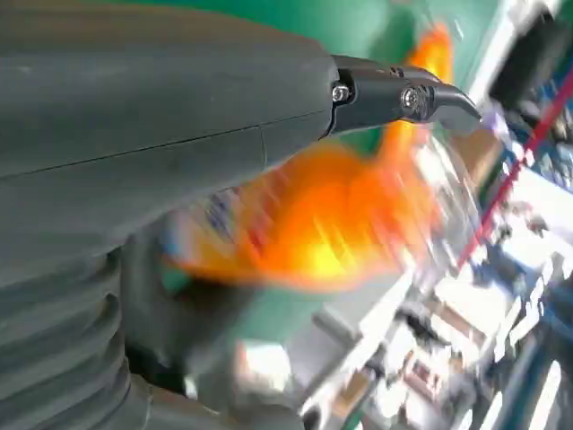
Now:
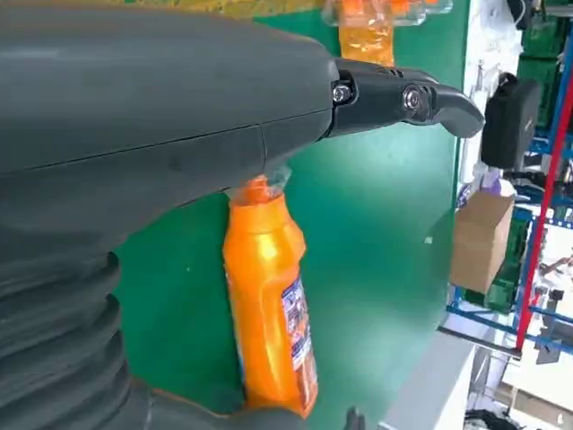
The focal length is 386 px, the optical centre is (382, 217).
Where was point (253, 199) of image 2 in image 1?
hidden
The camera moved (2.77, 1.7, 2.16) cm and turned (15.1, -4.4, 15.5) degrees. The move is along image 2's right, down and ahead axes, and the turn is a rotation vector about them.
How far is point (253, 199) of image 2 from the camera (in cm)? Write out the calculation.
In image 1: hidden, so can't triangulate
Estimated depth ≈ 34.1 cm
